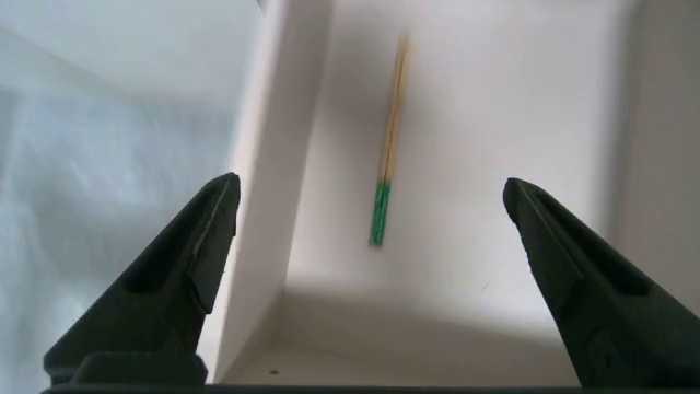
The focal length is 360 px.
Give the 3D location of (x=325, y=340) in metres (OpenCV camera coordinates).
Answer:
(-0.026, 0.162, 0.400)

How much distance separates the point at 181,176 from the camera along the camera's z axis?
845mm

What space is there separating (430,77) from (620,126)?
19.7 cm

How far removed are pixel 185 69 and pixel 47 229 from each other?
0.791 m

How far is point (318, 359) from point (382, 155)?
0.761 ft

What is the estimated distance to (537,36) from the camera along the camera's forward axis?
14.88 inches

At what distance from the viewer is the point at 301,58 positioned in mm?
332

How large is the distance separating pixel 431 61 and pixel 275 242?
0.261 metres

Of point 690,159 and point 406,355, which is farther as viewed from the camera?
point 406,355

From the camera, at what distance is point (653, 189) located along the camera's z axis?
0.296 m

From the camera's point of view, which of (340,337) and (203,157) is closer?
(340,337)

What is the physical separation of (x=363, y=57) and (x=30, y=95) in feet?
2.038

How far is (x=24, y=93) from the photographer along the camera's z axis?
62.4 cm

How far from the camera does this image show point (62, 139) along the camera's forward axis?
905 millimetres

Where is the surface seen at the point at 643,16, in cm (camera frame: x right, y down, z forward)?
(28.3, -17.3, 34.0)

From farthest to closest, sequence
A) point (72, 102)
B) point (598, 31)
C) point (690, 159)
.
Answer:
point (72, 102), point (598, 31), point (690, 159)

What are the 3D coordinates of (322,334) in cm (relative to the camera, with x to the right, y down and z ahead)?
(-3.0, 15.5, 40.1)

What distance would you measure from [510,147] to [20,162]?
112.6 cm

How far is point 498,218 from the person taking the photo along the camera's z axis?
1.269 ft

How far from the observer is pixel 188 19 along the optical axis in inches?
11.41

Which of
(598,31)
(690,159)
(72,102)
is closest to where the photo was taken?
(690,159)

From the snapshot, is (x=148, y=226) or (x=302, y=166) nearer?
(x=302, y=166)

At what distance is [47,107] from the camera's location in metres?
0.695
